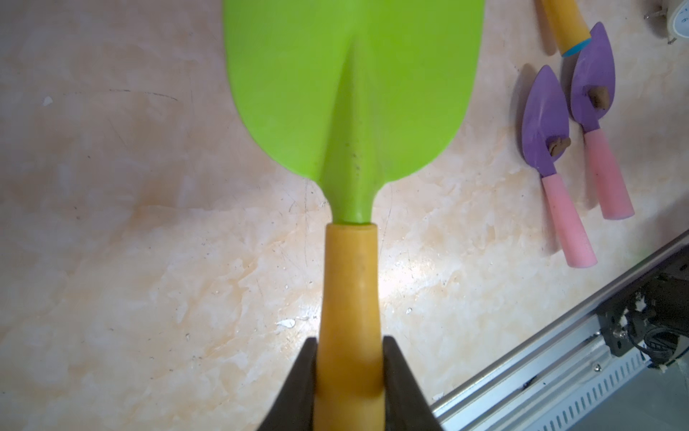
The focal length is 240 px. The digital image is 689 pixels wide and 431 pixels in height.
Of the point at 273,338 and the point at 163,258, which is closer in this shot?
the point at 163,258

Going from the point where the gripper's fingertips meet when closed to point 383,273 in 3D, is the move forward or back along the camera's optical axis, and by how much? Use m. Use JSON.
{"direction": "forward", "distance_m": 0.157}

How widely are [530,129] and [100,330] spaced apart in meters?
0.45

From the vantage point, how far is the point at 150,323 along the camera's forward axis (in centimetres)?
20.6

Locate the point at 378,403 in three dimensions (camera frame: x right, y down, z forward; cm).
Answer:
(1.0, 5.6, 7.6)

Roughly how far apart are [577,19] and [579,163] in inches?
5.94

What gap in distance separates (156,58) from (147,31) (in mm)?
19

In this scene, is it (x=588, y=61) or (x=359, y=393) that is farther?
(x=588, y=61)

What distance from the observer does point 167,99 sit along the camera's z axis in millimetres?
200

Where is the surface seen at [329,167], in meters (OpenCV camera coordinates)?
(-0.006, -0.014, 0.079)

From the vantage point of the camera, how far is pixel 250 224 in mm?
220

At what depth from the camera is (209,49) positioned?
8.09 inches

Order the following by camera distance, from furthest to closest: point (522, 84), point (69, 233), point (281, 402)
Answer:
point (522, 84) > point (69, 233) > point (281, 402)

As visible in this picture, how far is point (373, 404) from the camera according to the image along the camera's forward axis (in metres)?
0.07

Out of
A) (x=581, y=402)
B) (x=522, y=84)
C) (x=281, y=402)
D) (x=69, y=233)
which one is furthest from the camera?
(x=581, y=402)

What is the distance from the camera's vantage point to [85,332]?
7.68 inches

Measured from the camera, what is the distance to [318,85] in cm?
7.2

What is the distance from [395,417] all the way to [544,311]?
1.126 feet

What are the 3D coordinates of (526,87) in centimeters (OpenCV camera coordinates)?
(20.8, -13.7, 28.2)

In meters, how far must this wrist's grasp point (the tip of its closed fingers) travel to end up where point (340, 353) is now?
0.02

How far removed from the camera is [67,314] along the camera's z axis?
7.54 inches

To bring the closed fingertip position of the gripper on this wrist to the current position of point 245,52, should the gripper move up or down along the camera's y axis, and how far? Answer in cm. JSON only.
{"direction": "up", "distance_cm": 9.0}

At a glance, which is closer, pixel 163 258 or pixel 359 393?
pixel 359 393

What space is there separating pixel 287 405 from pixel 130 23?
277 millimetres

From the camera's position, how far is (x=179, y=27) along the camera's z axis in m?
0.20

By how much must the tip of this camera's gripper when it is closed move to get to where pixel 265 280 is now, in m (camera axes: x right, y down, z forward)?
(-0.077, 0.009, 0.131)
